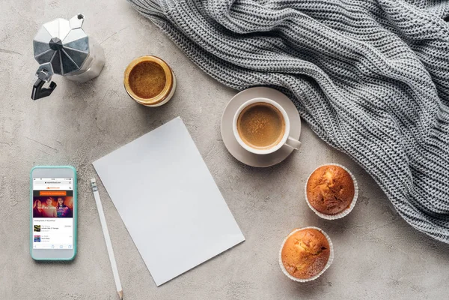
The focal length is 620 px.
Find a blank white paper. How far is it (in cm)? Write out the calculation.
Location: (169, 201)
Edge pixels: (136, 139), (211, 270)
Span in pixels = √((211 - 136)² + (270 - 139)²) = 151 px
Actual span ≈ 22.2 cm
Depth = focal length · actual span / span in pixels = 620 · 22.2 / 151 = 91.2 cm
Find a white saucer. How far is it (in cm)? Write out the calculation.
Location: (237, 146)
Edge pixels: (242, 162), (275, 89)
Span in pixels = √((275 - 242)² + (162 - 89)²) = 80 px
Actual span ≈ 11.5 cm
Depth = focal length · actual span / span in pixels = 620 · 11.5 / 80 = 89.1 cm
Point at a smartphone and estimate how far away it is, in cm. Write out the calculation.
Location: (53, 213)
Edge pixels: (53, 166), (53, 259)
Span in pixels = 259 - 166 = 93 px
Actual span ≈ 13.9 cm
Depth = focal length · actual span / span in pixels = 620 · 13.9 / 93 = 92.7 cm
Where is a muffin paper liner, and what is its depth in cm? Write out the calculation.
Location: (322, 271)
Edge pixels: (283, 272), (331, 241)
Span in pixels = √((331 - 283)² + (272 - 241)²) = 57 px
Actual span ≈ 8.2 cm
Depth = focal length · actual span / span in pixels = 620 · 8.2 / 57 = 89.2 cm
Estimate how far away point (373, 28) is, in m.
0.873
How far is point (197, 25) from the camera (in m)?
0.878
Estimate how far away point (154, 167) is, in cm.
91.2
